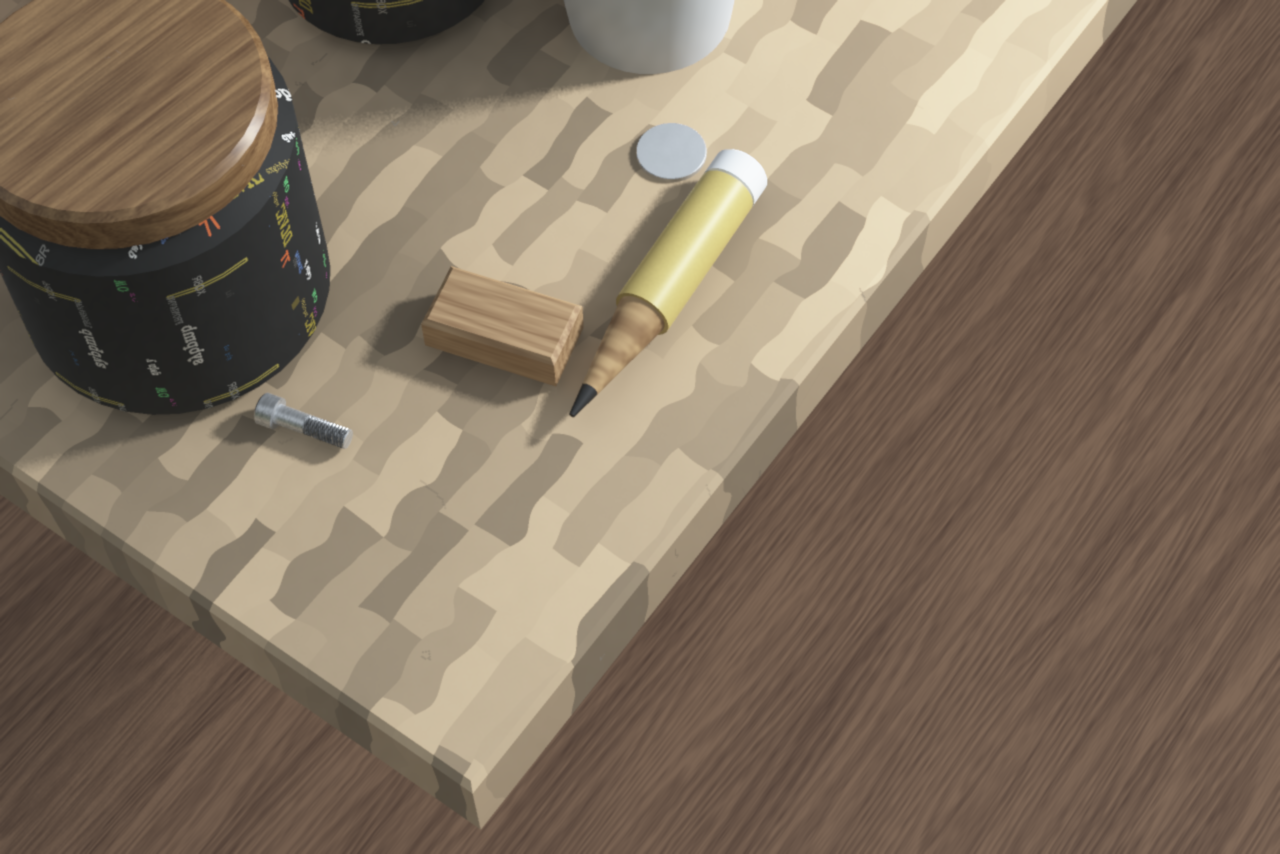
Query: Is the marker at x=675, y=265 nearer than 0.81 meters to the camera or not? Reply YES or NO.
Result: YES.
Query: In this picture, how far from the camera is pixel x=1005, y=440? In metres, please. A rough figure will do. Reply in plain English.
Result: Somewhere near 1.44 meters.
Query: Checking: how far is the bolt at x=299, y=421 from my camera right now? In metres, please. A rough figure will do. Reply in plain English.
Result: The depth is 0.63 meters.
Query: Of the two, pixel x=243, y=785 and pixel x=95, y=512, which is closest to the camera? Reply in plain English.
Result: The closer one is pixel x=95, y=512.
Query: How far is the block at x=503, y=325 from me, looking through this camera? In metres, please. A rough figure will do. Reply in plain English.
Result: It's roughly 0.64 meters from the lens.
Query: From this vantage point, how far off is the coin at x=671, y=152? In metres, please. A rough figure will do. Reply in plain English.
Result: The camera is 0.68 meters from the coin at x=671, y=152.
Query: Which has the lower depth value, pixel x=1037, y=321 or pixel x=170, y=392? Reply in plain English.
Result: The closer one is pixel x=170, y=392.
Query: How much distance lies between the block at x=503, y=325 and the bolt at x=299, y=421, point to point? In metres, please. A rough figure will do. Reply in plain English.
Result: Approximately 0.06 meters.
